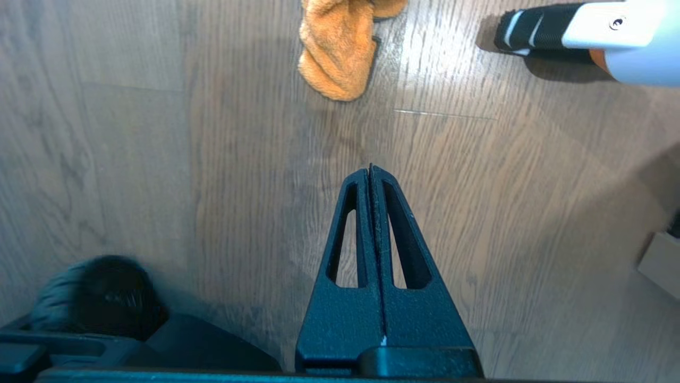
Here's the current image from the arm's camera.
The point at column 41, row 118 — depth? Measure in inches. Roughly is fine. 17 in
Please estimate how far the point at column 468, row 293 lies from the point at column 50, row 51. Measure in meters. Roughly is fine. 0.62 m
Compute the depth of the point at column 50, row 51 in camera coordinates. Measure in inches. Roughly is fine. 16 in
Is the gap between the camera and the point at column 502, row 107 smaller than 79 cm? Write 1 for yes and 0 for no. 1
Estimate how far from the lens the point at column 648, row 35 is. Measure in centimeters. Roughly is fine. 24 cm
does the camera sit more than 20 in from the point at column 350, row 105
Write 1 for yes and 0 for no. 0
